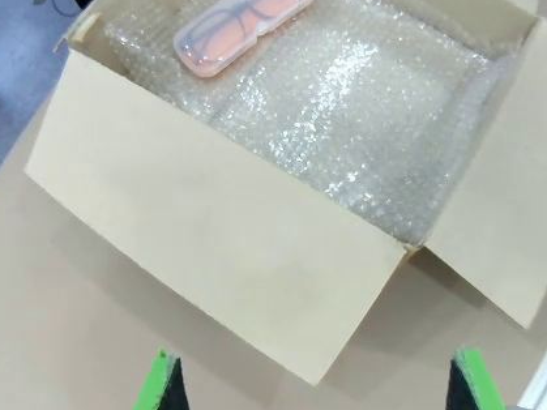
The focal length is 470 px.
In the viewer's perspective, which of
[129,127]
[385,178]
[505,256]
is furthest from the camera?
[385,178]

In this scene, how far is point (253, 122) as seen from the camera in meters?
0.461

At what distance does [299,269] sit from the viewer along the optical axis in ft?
1.124

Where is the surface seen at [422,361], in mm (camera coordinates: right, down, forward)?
(133, 140, 395)

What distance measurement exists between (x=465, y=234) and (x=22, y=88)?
179.8 centimetres

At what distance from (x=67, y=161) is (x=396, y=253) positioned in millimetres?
298

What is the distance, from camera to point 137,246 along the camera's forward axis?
1.266 feet

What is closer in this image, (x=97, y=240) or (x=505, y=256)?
(x=505, y=256)

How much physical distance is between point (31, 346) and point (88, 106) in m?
0.254

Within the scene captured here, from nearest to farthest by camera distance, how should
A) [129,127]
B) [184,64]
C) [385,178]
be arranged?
1. [129,127]
2. [385,178]
3. [184,64]

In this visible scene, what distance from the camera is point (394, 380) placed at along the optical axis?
1.291 ft

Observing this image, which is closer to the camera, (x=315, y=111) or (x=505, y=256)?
(x=505, y=256)

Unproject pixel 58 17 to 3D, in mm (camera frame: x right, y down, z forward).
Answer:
(-887, -775, 1708)

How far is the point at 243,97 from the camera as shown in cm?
47.0

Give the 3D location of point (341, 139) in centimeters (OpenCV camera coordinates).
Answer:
(6.4, -6.3, 44.6)

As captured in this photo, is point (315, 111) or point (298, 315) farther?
point (315, 111)

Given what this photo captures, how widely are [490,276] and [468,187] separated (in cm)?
6.8

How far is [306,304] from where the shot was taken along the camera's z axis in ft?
1.125

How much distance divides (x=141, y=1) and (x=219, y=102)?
13.8 cm

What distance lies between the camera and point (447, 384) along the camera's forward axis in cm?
38.7

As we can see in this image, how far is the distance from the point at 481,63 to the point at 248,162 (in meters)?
0.278

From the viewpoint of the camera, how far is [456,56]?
17.84 inches

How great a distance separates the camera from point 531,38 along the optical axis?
0.347 metres
